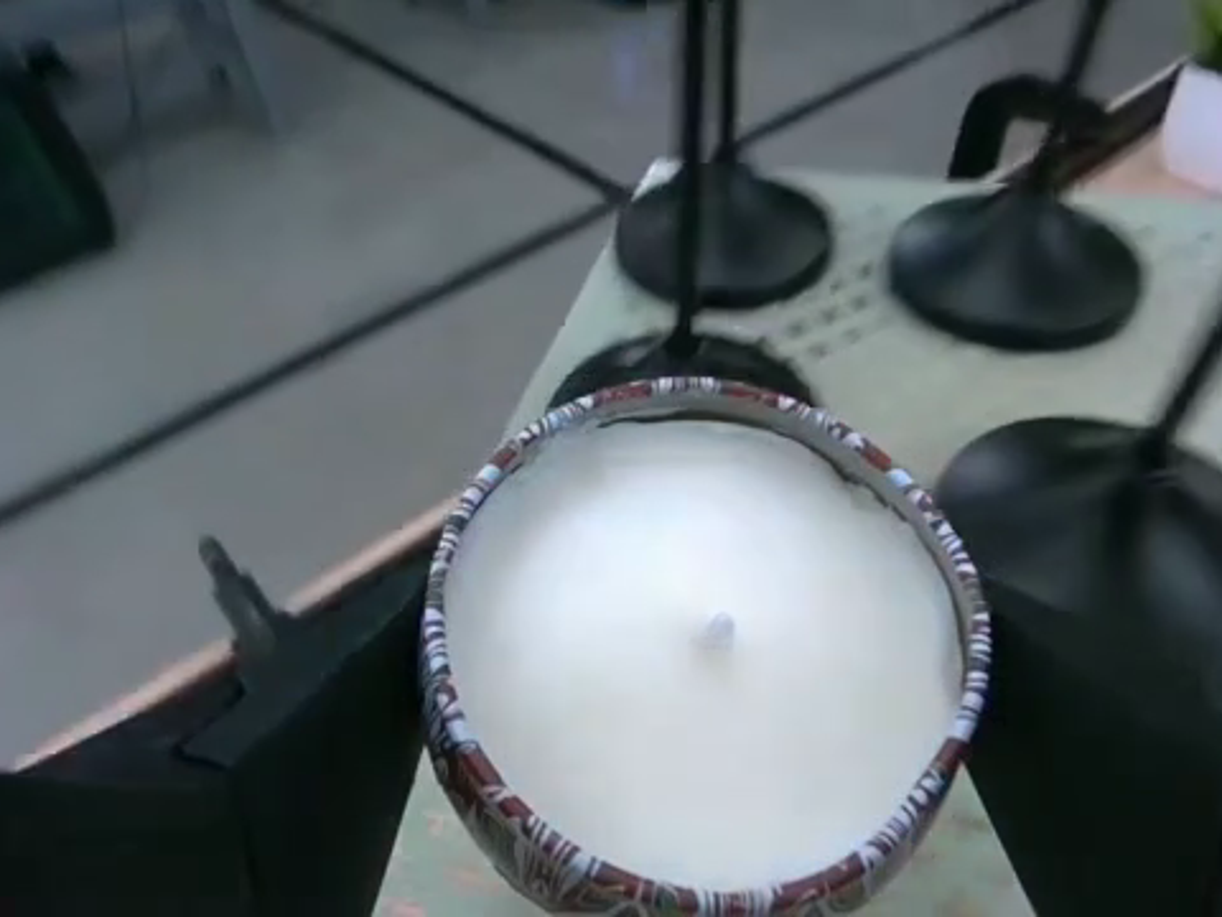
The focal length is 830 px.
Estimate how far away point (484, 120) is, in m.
2.431
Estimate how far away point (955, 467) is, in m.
0.193
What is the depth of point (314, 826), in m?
0.071
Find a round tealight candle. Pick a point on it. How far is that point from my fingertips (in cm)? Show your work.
Where the fingertips would meet: at (687, 610), depth ≈ 11.0 cm
Round tealight candle: at (703, 650), depth ≈ 9.6 cm
Ahead = object depth - fingertip depth = 9.6 - 11.0 = -1.4 cm
Right of the fingertips ≈ 0.1 cm
Down from the fingertips ≈ 0.2 cm
Total distance = sqrt(ahead^2 + right^2 + down^2) = sqrt((-1.4)^2 + 0.1^2 + 0.2^2) = 1.4 cm
